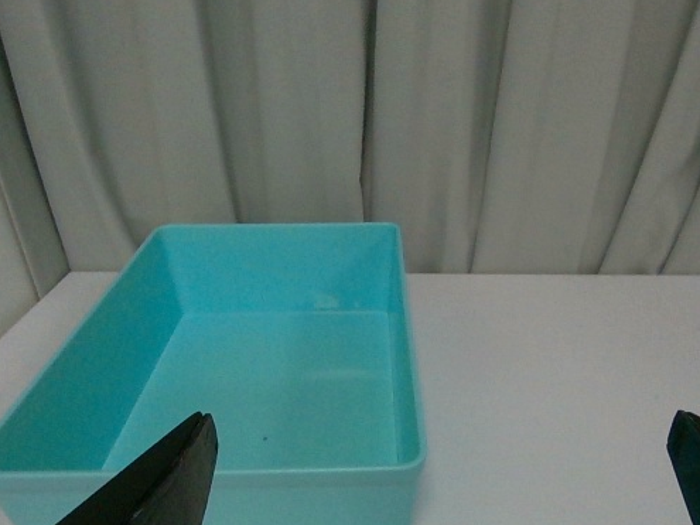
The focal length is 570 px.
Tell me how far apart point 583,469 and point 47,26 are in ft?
1.944

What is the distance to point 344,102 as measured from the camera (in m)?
0.563

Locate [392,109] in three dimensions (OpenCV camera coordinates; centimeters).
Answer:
(4.2, -15.0, 56.6)

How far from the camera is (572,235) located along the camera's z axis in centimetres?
62.4

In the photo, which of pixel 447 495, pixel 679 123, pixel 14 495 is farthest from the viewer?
pixel 679 123

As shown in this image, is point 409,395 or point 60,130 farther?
point 60,130

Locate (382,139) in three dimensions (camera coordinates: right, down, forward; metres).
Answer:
(0.034, -0.124, 0.580)

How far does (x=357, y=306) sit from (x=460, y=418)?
189 millimetres

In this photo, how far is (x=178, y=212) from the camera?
616mm

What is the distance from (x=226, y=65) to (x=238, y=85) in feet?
0.067

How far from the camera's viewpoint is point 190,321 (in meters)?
0.595

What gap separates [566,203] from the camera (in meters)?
0.606

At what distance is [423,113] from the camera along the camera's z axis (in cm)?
56.6

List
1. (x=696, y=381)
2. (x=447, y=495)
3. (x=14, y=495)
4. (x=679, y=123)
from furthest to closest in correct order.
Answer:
1. (x=679, y=123)
2. (x=696, y=381)
3. (x=447, y=495)
4. (x=14, y=495)

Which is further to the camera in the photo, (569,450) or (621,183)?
(621,183)

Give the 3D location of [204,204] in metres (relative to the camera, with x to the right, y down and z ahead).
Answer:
(-0.154, -0.061, 0.613)

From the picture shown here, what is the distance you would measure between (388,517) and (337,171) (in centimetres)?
37.7

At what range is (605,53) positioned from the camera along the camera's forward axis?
1.742 feet

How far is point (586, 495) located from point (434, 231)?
1.084 feet

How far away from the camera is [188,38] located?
1.762ft

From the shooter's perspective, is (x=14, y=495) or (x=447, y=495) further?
(x=447, y=495)

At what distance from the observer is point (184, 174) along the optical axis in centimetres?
59.9

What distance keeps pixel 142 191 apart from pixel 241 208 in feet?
0.359
